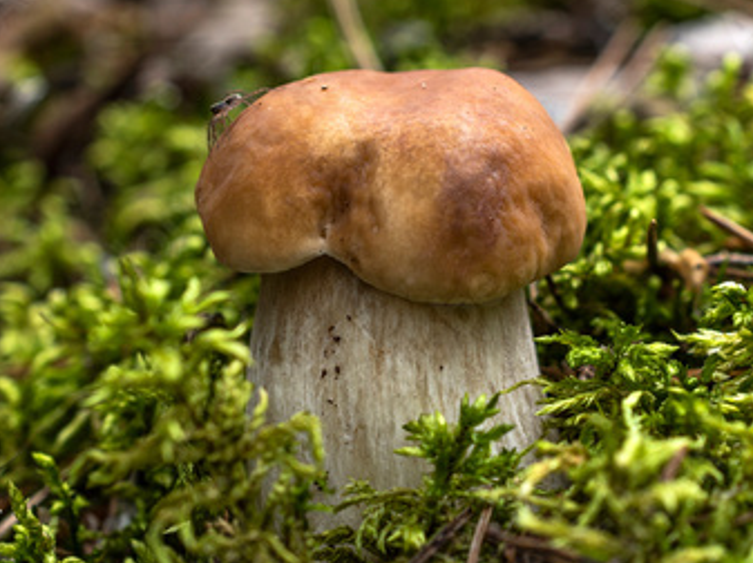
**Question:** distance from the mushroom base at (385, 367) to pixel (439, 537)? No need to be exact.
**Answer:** 3 centimeters

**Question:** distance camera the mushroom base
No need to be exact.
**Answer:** 17 centimeters

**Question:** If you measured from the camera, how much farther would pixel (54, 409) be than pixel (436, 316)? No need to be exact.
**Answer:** 6 centimeters

